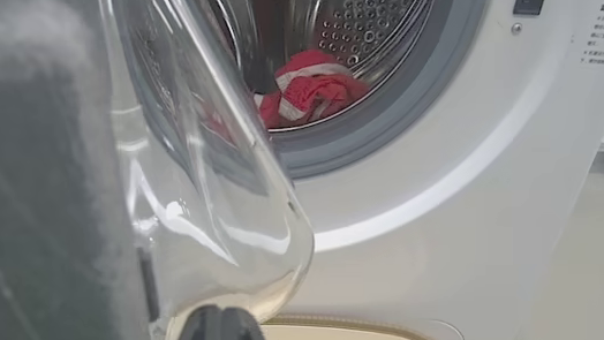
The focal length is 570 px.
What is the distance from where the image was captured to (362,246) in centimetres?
60.4

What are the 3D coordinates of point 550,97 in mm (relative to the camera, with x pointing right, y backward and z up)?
(206, -520, 58)

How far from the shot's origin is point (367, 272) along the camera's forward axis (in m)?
0.625

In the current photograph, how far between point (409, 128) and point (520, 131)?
93mm

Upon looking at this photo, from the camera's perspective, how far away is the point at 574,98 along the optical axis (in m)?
0.523

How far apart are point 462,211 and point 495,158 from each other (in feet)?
0.205

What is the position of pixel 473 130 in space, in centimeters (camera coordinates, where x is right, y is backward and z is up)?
(15.2, -54.7, 3.3)

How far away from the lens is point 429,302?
2.149 ft

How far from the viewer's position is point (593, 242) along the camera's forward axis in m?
1.209

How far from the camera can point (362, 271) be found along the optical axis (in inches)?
24.52

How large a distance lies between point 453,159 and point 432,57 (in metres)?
0.101

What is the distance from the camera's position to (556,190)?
57.3 centimetres

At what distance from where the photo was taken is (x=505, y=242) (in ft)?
1.992

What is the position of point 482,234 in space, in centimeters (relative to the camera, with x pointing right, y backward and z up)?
(18.1, -60.1, -6.8)

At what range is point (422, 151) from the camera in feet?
1.836
